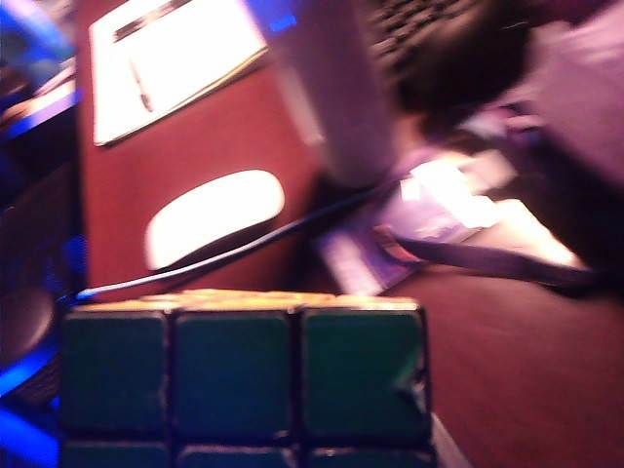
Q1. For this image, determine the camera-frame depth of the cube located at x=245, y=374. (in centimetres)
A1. 7.2 cm

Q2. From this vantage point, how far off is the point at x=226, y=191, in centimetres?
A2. 35.4 cm

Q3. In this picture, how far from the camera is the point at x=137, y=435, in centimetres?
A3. 7.4 cm

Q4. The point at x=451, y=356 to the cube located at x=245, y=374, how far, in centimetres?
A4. 19.5 cm

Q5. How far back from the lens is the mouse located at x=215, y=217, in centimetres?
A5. 34.2 cm

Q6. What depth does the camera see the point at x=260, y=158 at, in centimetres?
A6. 38.3 cm

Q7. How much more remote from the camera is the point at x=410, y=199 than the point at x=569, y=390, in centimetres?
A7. 8.5 cm

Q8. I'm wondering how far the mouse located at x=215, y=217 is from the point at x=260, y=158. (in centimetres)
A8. 7.3 cm

